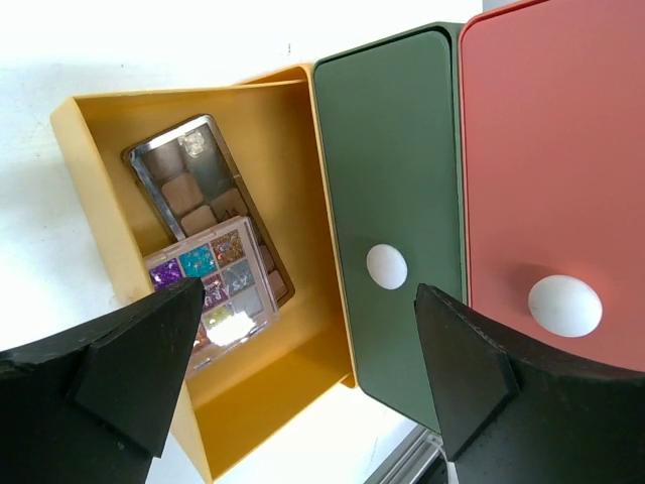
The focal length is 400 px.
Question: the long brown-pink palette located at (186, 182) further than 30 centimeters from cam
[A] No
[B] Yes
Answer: A

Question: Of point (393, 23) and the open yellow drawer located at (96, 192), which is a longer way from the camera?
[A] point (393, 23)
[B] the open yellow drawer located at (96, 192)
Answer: A

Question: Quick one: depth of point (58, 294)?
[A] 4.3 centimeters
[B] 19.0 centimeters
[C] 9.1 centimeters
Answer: B

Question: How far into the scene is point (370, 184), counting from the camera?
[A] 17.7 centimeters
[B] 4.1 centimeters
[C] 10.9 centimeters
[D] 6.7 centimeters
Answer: A

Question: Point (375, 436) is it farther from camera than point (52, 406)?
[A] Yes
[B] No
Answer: A

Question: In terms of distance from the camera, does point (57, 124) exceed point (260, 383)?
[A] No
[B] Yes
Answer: A

